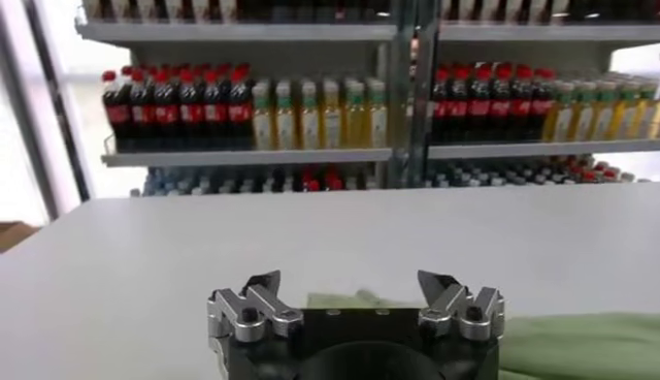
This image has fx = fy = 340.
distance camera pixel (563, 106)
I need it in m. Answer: 1.098 m
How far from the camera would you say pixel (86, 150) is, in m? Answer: 1.618 m
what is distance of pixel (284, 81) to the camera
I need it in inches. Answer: 44.6 in
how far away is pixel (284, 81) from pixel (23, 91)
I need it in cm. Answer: 129.4 cm
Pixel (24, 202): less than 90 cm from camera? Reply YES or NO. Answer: NO
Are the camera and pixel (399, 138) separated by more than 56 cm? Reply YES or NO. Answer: YES
